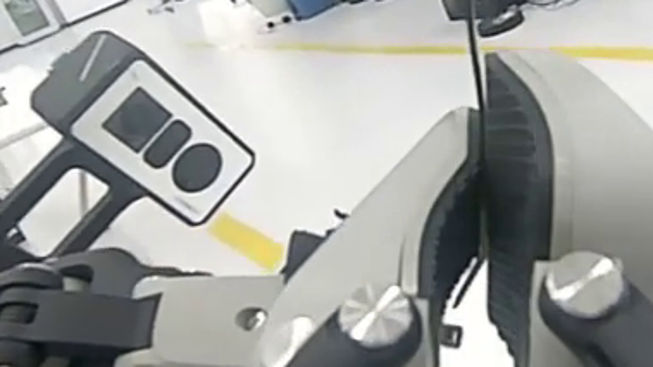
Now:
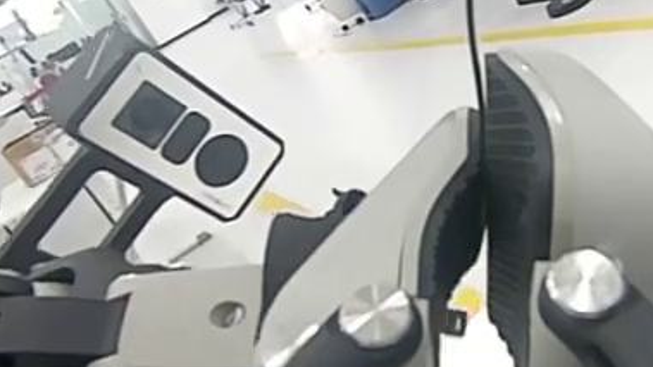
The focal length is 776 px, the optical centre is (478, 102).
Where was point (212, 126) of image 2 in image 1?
[193, 135]
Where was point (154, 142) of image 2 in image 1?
[138, 145]
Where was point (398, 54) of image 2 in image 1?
[324, 57]
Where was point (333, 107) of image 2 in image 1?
[254, 106]
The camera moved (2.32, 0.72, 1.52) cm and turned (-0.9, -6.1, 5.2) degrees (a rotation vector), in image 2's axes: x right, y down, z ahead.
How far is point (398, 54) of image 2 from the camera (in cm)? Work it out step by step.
In image 1: (324, 57)
Lens distortion: small
Corrected for the turn = (324, 57) rotated by (0.9, 6.1, -5.2) degrees = (404, 56)
Parallax in x = 404 - 398 = 6 px, too small to triangulate
Estimated depth ≈ 446.1 cm
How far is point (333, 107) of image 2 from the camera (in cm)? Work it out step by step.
In image 1: (254, 106)
Lens distortion: small
Corrected for the turn = (254, 106) rotated by (0.9, 6.1, -5.2) degrees = (342, 110)
Parallax in x = 342 - 333 = 9 px, too small to triangulate
Estimated depth ≈ 410.0 cm
